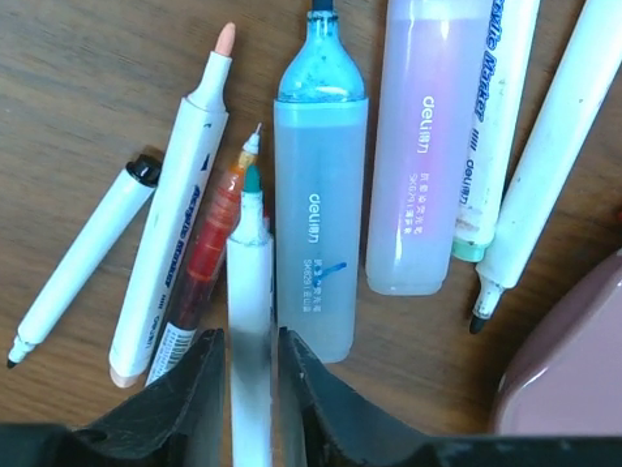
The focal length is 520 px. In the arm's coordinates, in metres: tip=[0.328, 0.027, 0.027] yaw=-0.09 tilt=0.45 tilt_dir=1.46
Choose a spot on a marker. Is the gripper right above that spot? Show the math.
Marker: pixel (201, 116)
Going straight down, the gripper lands at: (249, 339)
Error right in the image ≈ -0.013 m
Error up in the image ≈ 0.062 m
Image right, in the arm's axes = (cos(yaw), sin(yaw)) = (cos(-0.09), sin(-0.09)) = (0.996, -0.090)
Image up, in the arm's axes = (-sin(yaw), cos(yaw)) = (0.090, 0.996)
Move = error right * image right + error up * image up = -0.013 * (0.996, -0.090) + 0.062 * (0.090, 0.996) = (-0.007, 0.063) m
New position = tip + move = (0.328, 0.027) + (-0.007, 0.063) = (0.321, 0.090) m
Length of the move = sqrt((-0.007)^2 + 0.063^2) = 0.063 m
Lined up (within 0.02 m)? 0.063 >= 0.02, so no
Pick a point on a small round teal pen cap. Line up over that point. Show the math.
Small round teal pen cap: pixel (253, 181)
Going straight down, the gripper lands at: (249, 339)
Error right in the image ≈ 0.001 m
Error up in the image ≈ 0.047 m
Image right, in the arm's axes = (cos(yaw), sin(yaw)) = (cos(-0.09), sin(-0.09)) = (0.996, -0.090)
Image up, in the arm's axes = (-sin(yaw), cos(yaw)) = (0.090, 0.996)
Move = error right * image right + error up * image up = 0.001 * (0.996, -0.090) + 0.047 * (0.090, 0.996) = (0.005, 0.047) m
New position = tip + move = (0.328, 0.027) + (0.005, 0.047) = (0.333, 0.074) m
Length of the move = sqrt(0.005^2 + 0.047^2) = 0.047 m
Lined up before the move (within 0.02 m)? 0.047 >= 0.02, so no
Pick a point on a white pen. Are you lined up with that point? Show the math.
White pen: pixel (134, 184)
Going straight down, the gripper lands at: (249, 339)
Error right in the image ≈ -0.031 m
Error up in the image ≈ 0.044 m
Image right, in the arm's axes = (cos(yaw), sin(yaw)) = (cos(-0.09), sin(-0.09)) = (0.996, -0.090)
Image up, in the arm's axes = (-sin(yaw), cos(yaw)) = (0.090, 0.996)
Move = error right * image right + error up * image up = -0.031 * (0.996, -0.090) + 0.044 * (0.090, 0.996) = (-0.027, 0.047) m
New position = tip + move = (0.328, 0.027) + (-0.027, 0.047) = (0.301, 0.074) m
Length of the move = sqrt((-0.027)^2 + 0.047^2) = 0.054 m
Lined up (within 0.02 m)? 0.054 >= 0.02, so no
